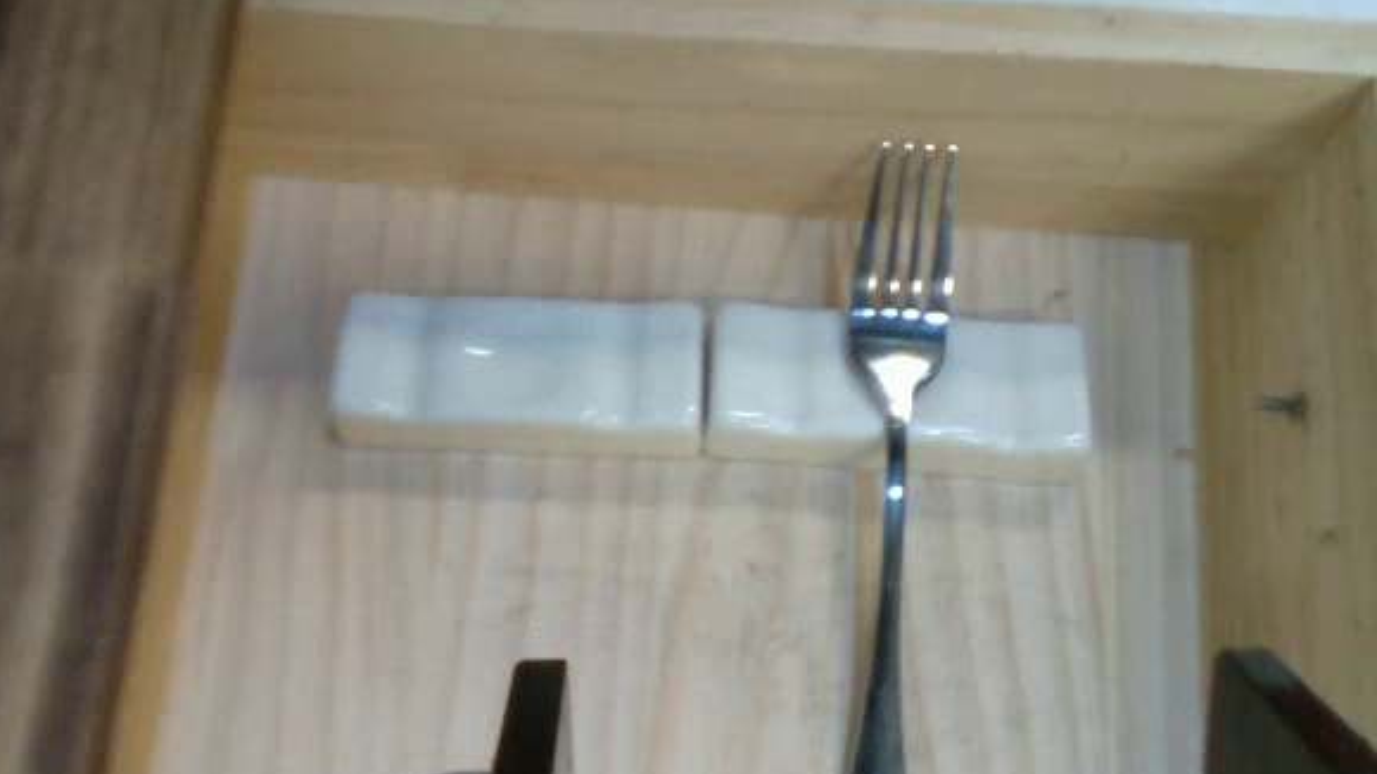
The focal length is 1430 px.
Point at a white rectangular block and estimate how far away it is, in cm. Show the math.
Position in the image: (466, 376)
Edges: (336, 370), (702, 381)
Apparent size = √((702 - 336)² + (381 - 370)²) = 366 px
True size ≈ 10.2 cm
Distance from the camera = focal length × true size / apparent size = 1430 × 10.2 / 366 = 39.9 cm
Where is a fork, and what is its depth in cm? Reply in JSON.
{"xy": [898, 300], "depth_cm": 39.4}
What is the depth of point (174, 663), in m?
0.400
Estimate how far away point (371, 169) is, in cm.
43.0
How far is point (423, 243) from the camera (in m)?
0.435
